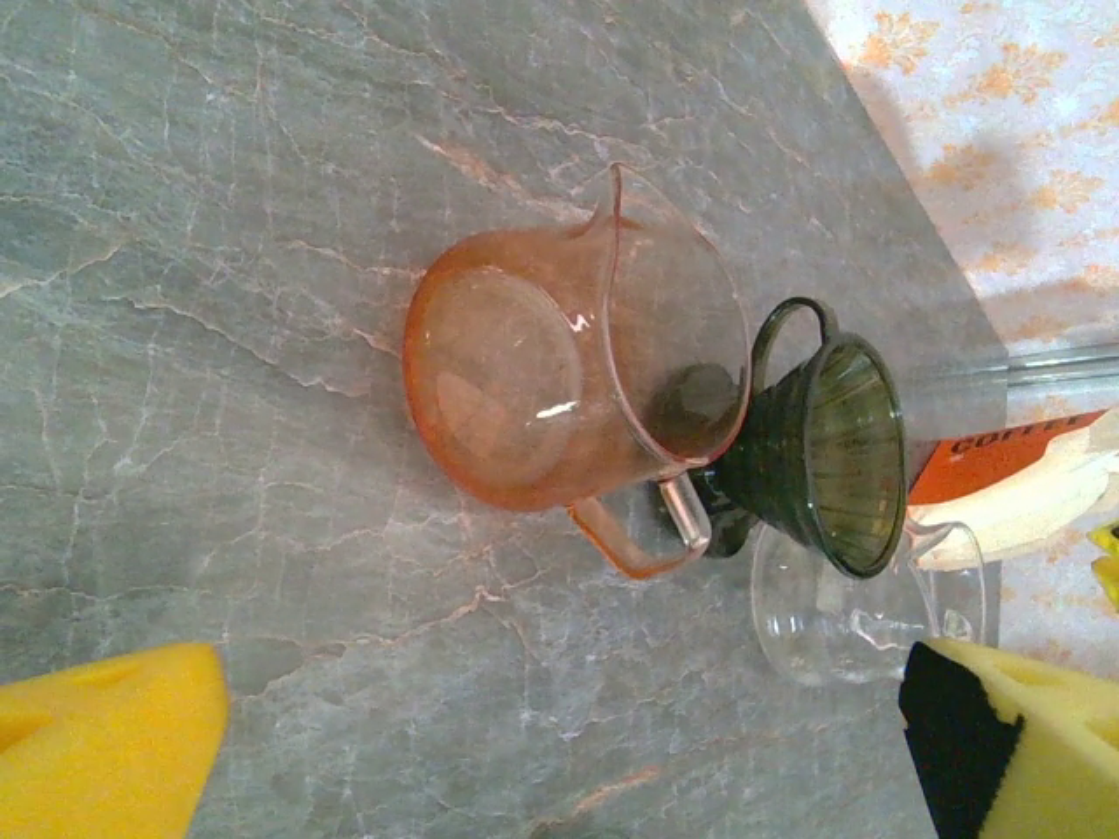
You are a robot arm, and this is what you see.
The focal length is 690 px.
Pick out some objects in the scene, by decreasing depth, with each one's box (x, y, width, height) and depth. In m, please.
- dark green coffee dripper: [689, 297, 218, 282]; 0.340 m
- orange glass pitcher: [404, 164, 346, 415]; 0.234 m

